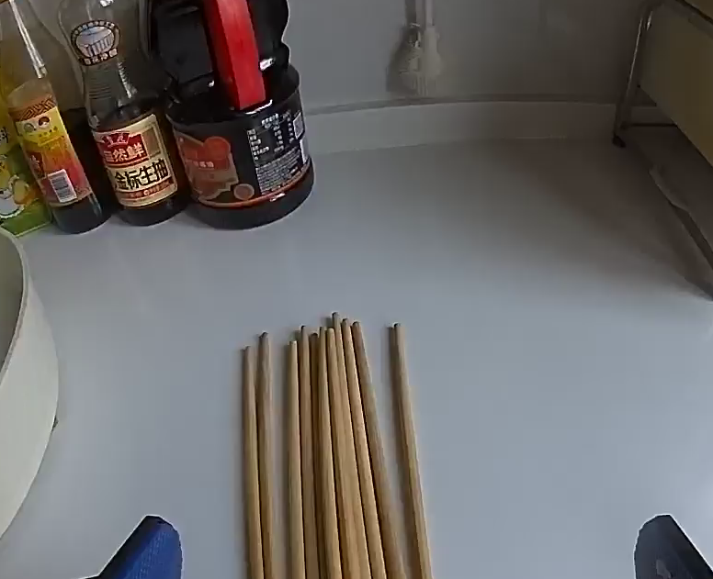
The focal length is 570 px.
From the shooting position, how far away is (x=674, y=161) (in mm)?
425

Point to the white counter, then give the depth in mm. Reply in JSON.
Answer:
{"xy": [636, 443], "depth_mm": 275}

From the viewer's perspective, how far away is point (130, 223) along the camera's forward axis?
0.459 m

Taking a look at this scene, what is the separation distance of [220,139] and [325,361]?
173 millimetres

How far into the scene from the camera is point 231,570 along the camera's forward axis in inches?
9.84

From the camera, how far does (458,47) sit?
43.9 centimetres

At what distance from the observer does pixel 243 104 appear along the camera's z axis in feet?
1.180

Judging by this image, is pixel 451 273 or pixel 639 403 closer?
pixel 639 403

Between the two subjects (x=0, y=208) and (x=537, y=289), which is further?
(x=0, y=208)

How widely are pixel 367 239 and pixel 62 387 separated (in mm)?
239

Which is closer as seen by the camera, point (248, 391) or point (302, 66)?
point (248, 391)

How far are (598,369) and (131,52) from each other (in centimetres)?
38.3

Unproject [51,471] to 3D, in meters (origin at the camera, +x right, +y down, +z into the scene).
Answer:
(-0.190, 0.103, 0.298)

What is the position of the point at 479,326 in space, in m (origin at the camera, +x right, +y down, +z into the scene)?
(0.076, 0.022, 0.344)

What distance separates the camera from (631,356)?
31.7cm

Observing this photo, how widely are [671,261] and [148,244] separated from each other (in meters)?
0.405

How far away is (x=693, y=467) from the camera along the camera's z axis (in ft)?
0.852

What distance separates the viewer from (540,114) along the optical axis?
0.476 m
